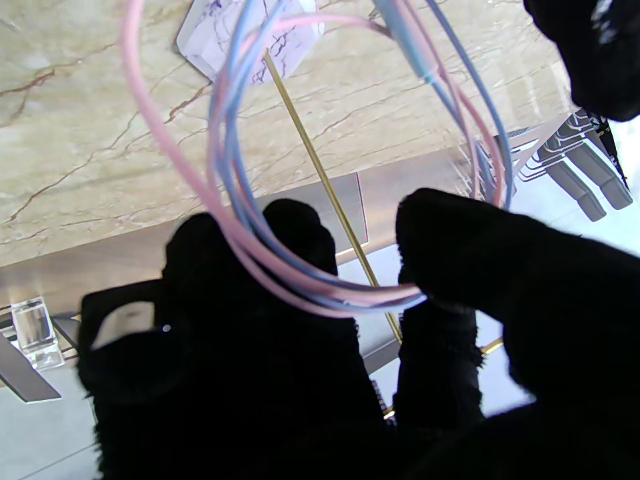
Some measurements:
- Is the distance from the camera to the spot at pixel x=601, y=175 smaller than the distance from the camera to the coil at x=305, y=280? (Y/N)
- N.
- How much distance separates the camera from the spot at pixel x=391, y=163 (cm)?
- 69.3 cm.
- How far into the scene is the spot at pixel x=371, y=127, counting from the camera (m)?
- 0.471 m.
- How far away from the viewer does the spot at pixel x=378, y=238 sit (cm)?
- 65.1 cm.
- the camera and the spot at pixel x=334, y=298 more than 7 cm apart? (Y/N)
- Y.
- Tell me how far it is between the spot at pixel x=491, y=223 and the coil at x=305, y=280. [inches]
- 1.7 in.
